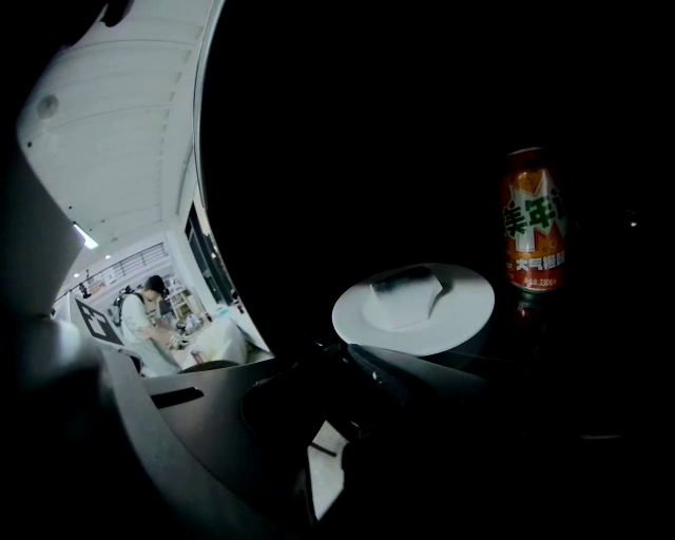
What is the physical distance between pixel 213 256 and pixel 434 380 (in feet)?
9.541

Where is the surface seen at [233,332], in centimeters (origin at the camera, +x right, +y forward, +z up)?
(-124.3, 150.0, -70.7)

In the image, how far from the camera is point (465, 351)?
0.249 m

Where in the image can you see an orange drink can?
(535,219)

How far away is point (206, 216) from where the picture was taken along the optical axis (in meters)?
0.107

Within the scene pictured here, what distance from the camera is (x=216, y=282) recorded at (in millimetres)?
2179

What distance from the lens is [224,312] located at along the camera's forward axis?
2088 millimetres

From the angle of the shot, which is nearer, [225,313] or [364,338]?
[364,338]

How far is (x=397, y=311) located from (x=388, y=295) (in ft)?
0.057

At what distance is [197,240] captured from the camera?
198.8 centimetres

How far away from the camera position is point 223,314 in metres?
2.031

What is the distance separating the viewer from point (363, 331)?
0.428 feet

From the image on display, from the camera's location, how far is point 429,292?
0.452ft

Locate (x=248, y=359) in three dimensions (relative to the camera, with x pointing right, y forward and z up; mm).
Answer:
(-1120, 1540, -1040)

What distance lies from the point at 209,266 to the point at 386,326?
2969 millimetres

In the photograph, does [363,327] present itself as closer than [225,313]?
Yes

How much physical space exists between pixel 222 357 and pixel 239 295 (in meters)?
1.717
